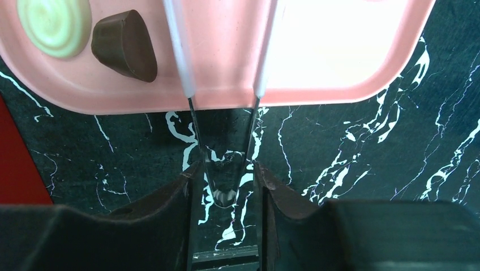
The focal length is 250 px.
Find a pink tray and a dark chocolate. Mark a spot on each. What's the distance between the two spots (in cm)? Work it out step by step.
Pink tray: at (348, 39), depth ≈ 15.1 cm
Dark chocolate: at (122, 48), depth ≈ 10.1 cm
Gap in the image plane ≈ 11.9 cm
Depth gap = 15.1 − 10.1 = 5.0 cm
Straight-line distance = √(gap in the image plane² + depth gap²) = √(11.9² + 5.0²) = 12.9 cm
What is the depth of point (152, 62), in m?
0.129
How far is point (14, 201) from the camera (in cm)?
13.5
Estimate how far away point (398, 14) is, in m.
0.148
